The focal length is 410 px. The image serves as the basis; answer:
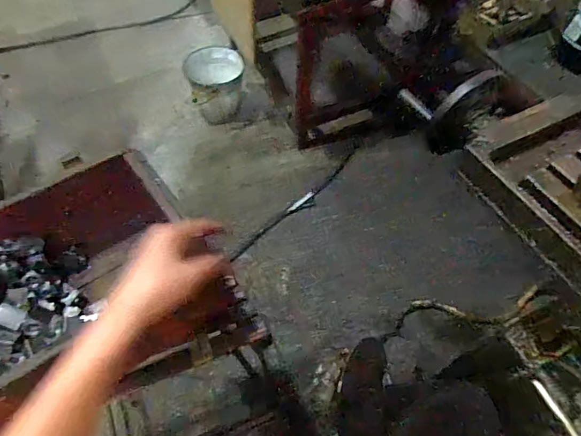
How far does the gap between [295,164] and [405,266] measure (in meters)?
0.63

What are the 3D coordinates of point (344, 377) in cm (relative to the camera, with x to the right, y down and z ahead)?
(13.4, 40.1, 103.4)

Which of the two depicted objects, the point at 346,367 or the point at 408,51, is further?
the point at 408,51

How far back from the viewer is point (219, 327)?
636mm

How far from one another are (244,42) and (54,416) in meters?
1.65

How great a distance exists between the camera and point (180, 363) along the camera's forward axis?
1.948 feet

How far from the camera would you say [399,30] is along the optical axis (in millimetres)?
1558

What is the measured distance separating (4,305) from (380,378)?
0.86 m

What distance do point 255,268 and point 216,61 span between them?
911 millimetres

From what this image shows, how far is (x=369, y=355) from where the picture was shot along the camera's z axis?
1067 mm

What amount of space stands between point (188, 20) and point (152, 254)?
8.092 ft

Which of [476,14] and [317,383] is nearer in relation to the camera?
[317,383]

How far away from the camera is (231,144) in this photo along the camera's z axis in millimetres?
1701

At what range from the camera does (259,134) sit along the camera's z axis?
5.628 ft

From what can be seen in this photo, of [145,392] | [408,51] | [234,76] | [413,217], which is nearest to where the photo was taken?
[145,392]

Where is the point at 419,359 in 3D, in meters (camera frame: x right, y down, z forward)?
(0.341, 0.373, 1.094)

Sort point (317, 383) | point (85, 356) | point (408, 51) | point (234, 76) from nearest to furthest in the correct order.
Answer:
point (85, 356)
point (317, 383)
point (408, 51)
point (234, 76)

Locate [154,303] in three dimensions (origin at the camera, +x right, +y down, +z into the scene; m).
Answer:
(-0.124, 0.078, 0.367)

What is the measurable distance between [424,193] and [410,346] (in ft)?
1.68

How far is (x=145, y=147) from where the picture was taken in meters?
1.96

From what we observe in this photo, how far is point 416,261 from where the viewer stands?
4.547 feet

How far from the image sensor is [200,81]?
5.635 ft

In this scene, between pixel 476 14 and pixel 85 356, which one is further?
pixel 476 14
